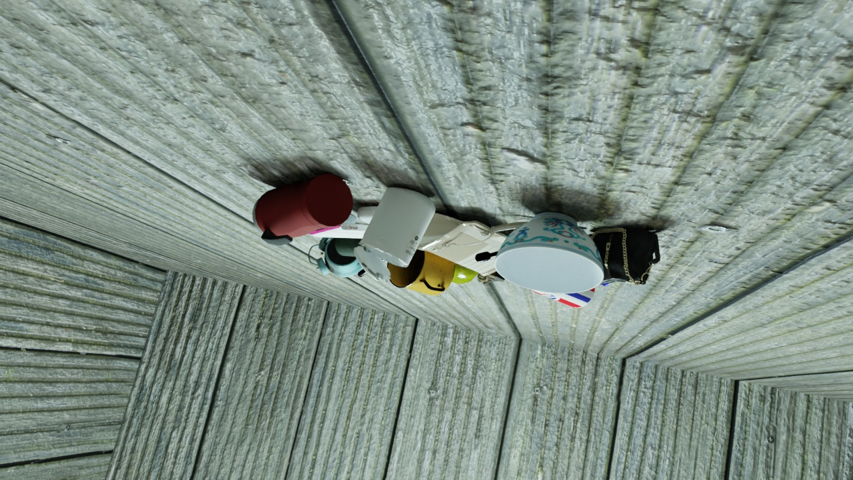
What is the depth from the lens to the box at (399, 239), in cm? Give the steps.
Edges: (417, 191), (373, 277)
Actual size parallel to the image plane ~ 13.6 cm
Size in the image = sqrt((417 - 373)**2 + (277 - 191)**2) = 97 px
Focal length ~ 610 px
Depth = focal length * actual size / size in the image = 610 * 13.6 / 97 = 85.5 cm
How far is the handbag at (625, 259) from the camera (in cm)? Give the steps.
Edges: (592, 239), (658, 239)
Actual size parallel to the image plane ~ 9.0 cm
Size in the image = 658 - 592 = 66 px
Depth = focal length * actual size / size in the image = 610 * 9.0 / 66 = 83.2 cm
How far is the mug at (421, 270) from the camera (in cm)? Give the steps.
Edges: (387, 264), (452, 279)
Actual size parallel to the image plane ~ 12.9 cm
Size in the image = sqrt((452 - 387)**2 + (279 - 264)**2) = 67 px
Depth = focal length * actual size / size in the image = 610 * 12.9 / 67 = 117.4 cm
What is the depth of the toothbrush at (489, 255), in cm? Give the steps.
Edges: (475, 259), (584, 230)
Actual size parallel to the image plane ~ 16.5 cm
Size in the image = sqrt((584 - 475)**2 + (259 - 230)**2) = 113 px
Depth = focal length * actual size / size in the image = 610 * 16.5 / 113 = 89.1 cm
